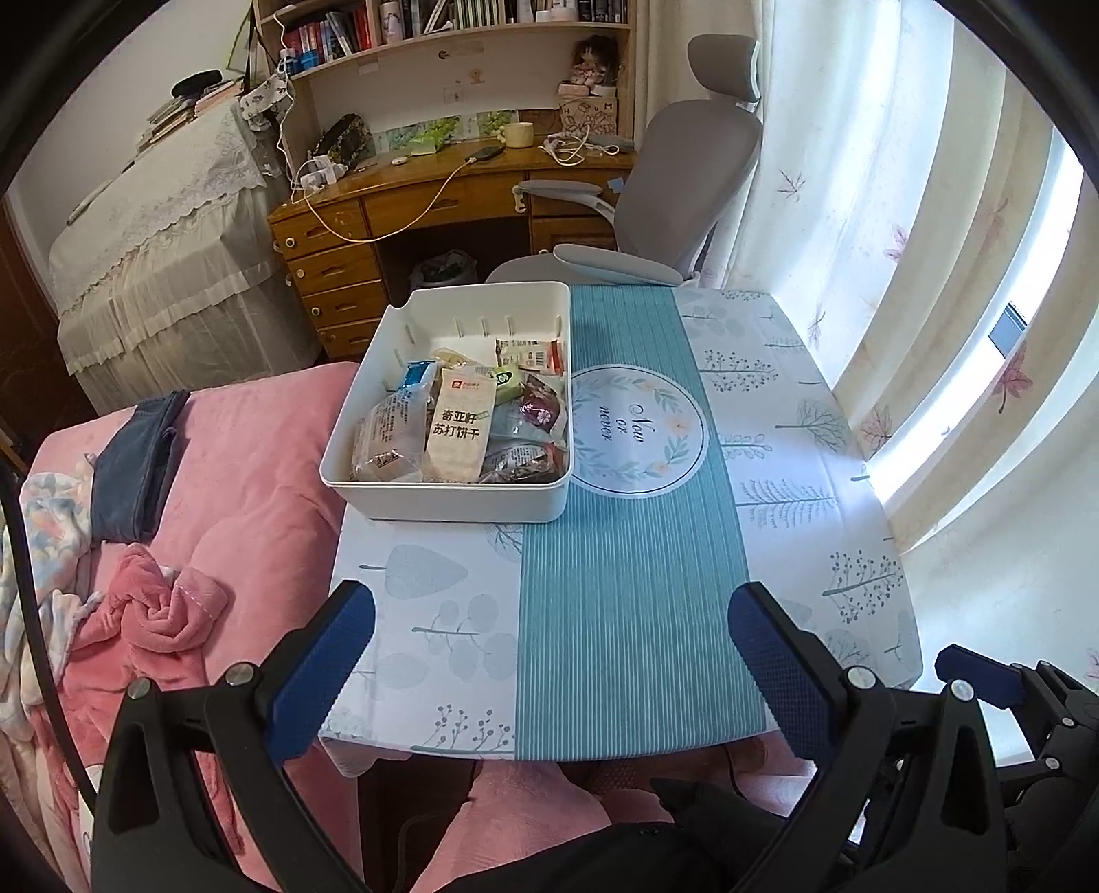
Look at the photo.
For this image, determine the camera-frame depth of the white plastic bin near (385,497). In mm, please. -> 378mm.
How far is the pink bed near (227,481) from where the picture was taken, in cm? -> Estimated at 62.9cm.
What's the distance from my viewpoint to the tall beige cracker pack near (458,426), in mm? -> That's 389mm.
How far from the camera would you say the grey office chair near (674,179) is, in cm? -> The camera is 72.0cm from the grey office chair near (674,179).
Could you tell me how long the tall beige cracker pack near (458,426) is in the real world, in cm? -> 11.5cm end to end.
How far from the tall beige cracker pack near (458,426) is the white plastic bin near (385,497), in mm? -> roughly 96mm
